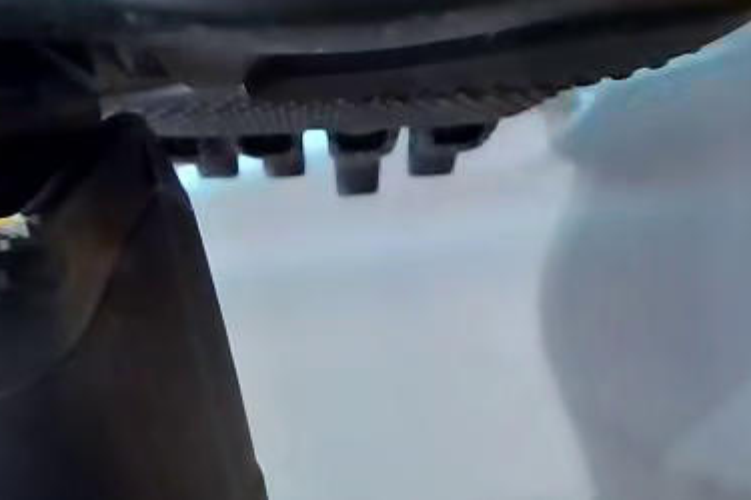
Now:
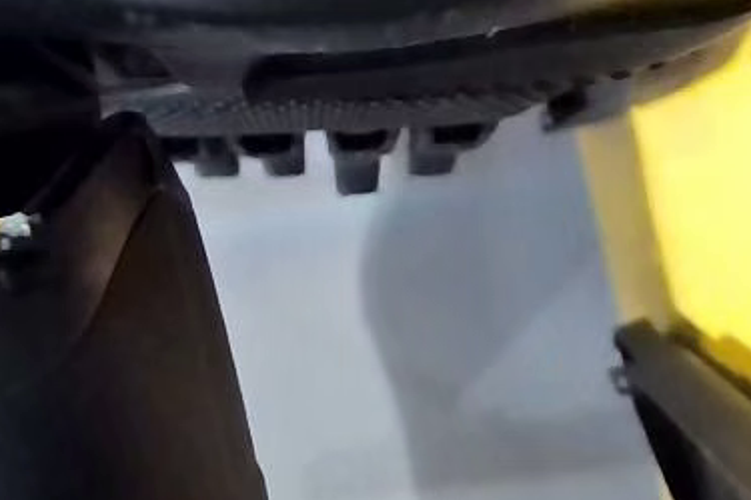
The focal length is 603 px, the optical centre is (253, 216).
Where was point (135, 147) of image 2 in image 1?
on the gripper
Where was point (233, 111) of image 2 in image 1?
on the gripper
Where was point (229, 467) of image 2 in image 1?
on the gripper
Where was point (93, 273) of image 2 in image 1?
on the gripper
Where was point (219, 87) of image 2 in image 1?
on the gripper
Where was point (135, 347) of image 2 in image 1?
on the gripper
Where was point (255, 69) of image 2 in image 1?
on the gripper
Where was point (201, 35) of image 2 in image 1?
on the gripper
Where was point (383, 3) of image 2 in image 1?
on the gripper
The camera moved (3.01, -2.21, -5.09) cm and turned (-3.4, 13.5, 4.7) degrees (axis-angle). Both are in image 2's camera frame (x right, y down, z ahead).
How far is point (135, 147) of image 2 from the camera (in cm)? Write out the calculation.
In image 1: it moves with the camera, so can't triangulate
Estimated depth ≈ 6.5 cm
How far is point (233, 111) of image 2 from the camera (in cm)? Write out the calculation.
In image 1: it moves with the camera, so can't triangulate
Estimated depth ≈ 7.0 cm
